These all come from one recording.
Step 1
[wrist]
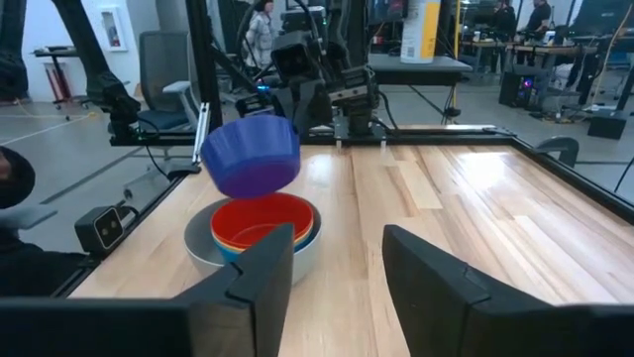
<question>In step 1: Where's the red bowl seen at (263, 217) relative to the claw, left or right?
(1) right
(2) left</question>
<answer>(2) left</answer>
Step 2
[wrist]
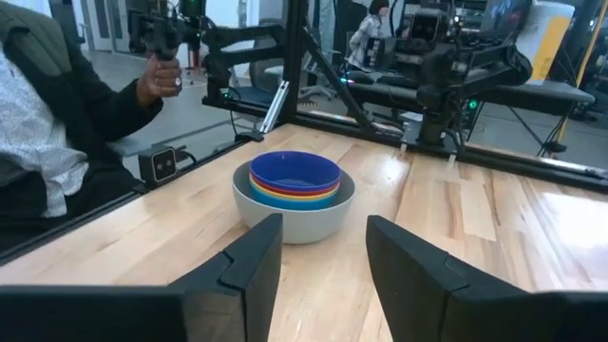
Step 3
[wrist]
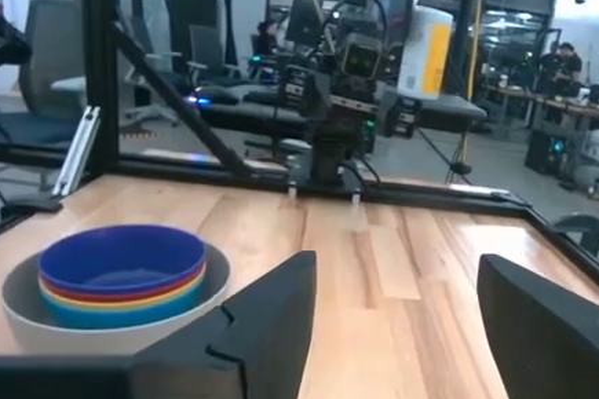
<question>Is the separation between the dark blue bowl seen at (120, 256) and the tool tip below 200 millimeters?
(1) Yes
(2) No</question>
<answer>(2) No</answer>
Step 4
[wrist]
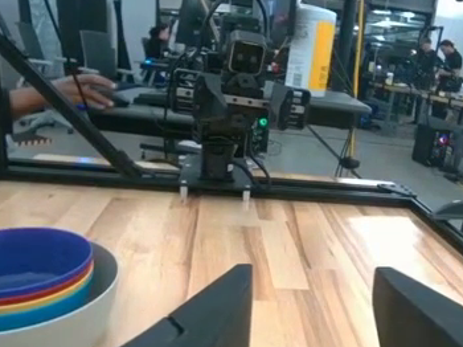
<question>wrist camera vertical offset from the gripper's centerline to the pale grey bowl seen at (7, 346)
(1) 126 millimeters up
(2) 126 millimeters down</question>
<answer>(2) 126 millimeters down</answer>
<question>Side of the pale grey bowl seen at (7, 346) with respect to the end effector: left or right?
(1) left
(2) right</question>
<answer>(1) left</answer>
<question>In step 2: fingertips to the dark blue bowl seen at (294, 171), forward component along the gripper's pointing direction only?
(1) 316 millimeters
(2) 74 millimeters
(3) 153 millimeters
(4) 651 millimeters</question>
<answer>(1) 316 millimeters</answer>
